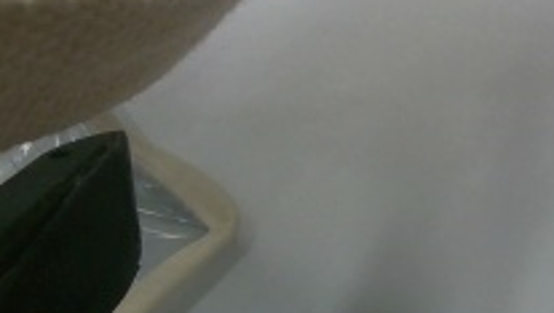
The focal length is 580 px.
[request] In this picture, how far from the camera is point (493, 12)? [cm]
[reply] 28.3 centimetres.
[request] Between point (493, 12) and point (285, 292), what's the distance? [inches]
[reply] 7.6 inches.
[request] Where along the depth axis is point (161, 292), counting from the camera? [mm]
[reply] 155 millimetres.
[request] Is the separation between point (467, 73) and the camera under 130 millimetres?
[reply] No.
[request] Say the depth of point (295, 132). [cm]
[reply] 21.4 centimetres.
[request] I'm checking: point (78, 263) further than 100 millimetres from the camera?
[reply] No.
